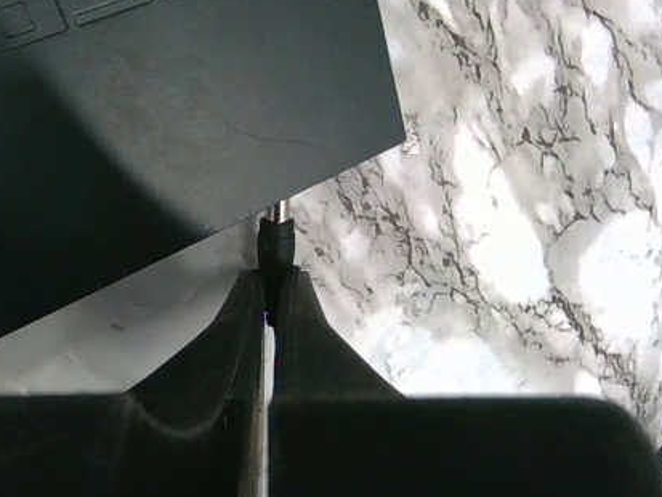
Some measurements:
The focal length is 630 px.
**Question:** Find the distance between point (178, 13) and the camera. Give it in centimeters. Roughly is fine. Number only.
**Answer:** 10

**Question:** Find the distance between point (104, 299) and the camera. Give it in centimeters. Roughly is fine. Number only.
**Answer:** 14

**Question:** From this vantage point, how far off is point (77, 226)? Give it in centimeters. Roughly is fine. Number only.
**Answer:** 11

**Question:** Depth of point (536, 79) from the viewer? Give it in centimeters. Roughly is fine. Number only.
**Answer:** 18

**Question:** If you stretched a string from point (542, 100) straight to point (178, 13), how long would it be? Give it in centimeters. Roughly is fine. Number only.
**Answer:** 12

